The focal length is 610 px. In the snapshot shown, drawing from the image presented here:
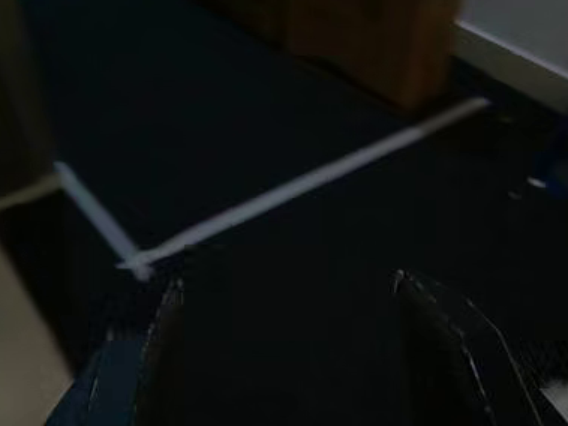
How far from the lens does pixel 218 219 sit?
118.6 centimetres

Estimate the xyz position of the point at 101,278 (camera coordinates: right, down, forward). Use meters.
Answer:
(-0.326, 0.116, 1.071)

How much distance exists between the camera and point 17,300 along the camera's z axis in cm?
102.6

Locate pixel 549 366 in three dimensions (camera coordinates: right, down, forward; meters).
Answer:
(0.412, 0.240, 0.983)

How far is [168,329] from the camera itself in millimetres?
95

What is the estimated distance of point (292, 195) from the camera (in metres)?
1.25

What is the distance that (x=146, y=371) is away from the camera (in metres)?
0.08

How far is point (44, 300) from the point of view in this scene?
103.0 centimetres

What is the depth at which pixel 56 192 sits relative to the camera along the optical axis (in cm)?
122.6

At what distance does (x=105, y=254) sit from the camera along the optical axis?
1110mm

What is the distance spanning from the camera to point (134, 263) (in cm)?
109.8

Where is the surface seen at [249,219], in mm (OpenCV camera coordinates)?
(-67, 13, 1189)

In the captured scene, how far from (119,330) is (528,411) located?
0.179ft
